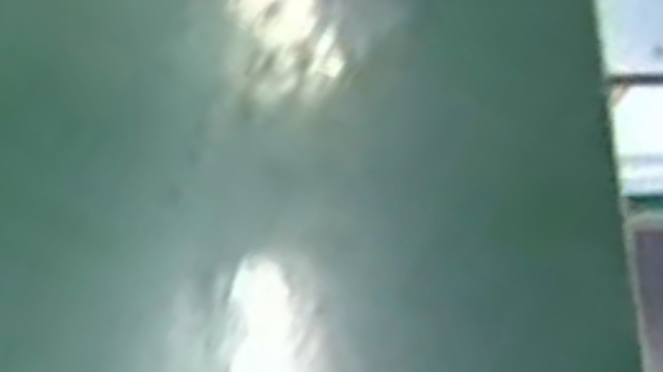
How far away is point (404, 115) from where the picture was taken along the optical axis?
27.11 inches

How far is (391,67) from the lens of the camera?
0.705 metres

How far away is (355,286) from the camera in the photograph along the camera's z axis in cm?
61.5

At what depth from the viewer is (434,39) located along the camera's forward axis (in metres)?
0.717

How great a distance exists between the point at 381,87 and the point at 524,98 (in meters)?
0.067

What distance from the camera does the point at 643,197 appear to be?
906mm

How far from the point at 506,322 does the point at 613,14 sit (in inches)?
15.90

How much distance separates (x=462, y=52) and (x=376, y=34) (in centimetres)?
4.2

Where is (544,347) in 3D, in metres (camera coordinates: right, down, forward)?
(0.084, 0.064, 0.590)

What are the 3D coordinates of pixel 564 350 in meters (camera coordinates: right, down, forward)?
(0.091, 0.064, 0.586)

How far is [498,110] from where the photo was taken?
68.3 centimetres

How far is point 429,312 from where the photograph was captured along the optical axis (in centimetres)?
60.1

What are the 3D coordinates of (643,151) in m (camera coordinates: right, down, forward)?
(0.187, -0.021, 0.897)

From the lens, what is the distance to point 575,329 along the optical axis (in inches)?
23.36

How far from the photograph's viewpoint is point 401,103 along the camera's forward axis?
2.275 feet
